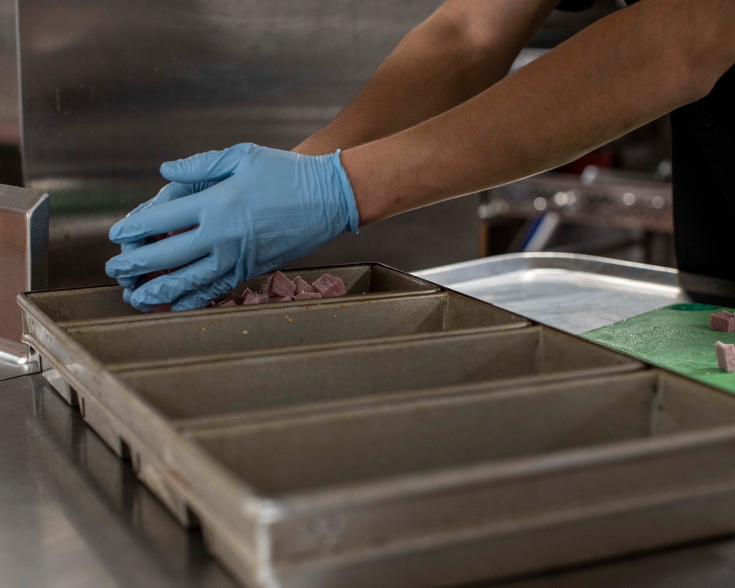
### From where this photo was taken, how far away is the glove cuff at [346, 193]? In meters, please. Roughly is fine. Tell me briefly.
The camera is separated from the glove cuff at [346, 193] by 1.00 m.

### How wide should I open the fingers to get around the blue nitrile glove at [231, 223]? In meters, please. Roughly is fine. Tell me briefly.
The real-world width of the blue nitrile glove at [231, 223] is close to 0.10 m.

